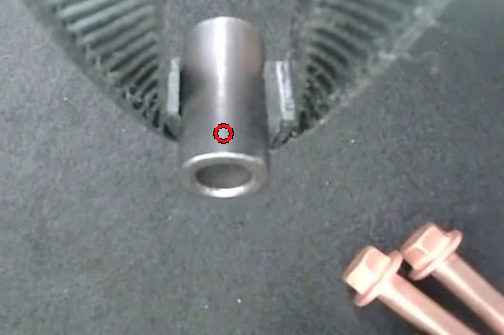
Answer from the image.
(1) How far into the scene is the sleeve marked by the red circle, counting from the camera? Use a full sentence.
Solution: The camera sees the sleeve marked by the red circle at a depth of 11.2 centimeters.
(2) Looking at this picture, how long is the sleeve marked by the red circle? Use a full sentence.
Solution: The longest side of the sleeve marked by the red circle is approximately 4.1 centimeters.
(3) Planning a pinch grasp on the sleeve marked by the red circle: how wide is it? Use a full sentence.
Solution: The physical width of the sleeve marked by the red circle comes out to 1.8 centimeters.
